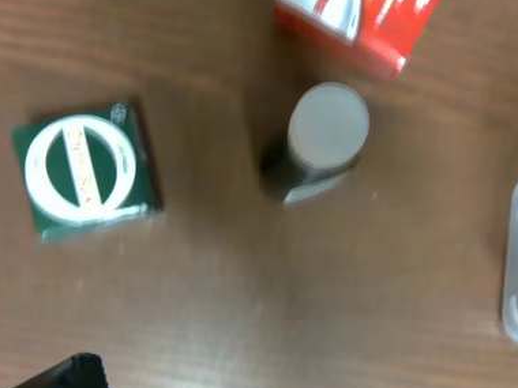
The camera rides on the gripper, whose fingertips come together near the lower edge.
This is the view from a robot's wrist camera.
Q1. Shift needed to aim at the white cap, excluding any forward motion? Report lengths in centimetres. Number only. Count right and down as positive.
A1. +0.9, -2.7

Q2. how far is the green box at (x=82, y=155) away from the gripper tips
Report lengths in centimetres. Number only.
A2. 19.8

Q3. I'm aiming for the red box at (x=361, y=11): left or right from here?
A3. right

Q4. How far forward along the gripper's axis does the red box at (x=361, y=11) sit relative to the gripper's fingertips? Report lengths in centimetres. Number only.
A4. 21.5

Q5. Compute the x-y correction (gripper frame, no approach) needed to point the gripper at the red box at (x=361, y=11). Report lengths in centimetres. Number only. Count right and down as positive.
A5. +3.3, -6.7

